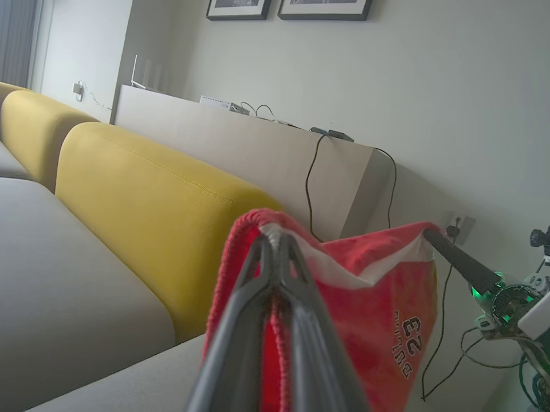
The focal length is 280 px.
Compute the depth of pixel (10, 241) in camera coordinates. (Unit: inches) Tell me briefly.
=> Pixel (10, 241) appears at a camera distance of 28.6 inches.
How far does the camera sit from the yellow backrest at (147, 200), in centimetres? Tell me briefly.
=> From where the picture was taken, the yellow backrest at (147, 200) is about 90.6 centimetres away.
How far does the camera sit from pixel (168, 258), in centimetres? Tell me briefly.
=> The camera is separated from pixel (168, 258) by 81.1 centimetres.
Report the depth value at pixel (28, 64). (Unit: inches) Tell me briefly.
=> Pixel (28, 64) has a depth from the camera of 98.9 inches.
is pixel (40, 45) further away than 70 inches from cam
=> Yes.
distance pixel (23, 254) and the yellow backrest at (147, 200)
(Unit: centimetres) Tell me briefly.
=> Pixel (23, 254) and the yellow backrest at (147, 200) sit about 34.5 centimetres from each other.
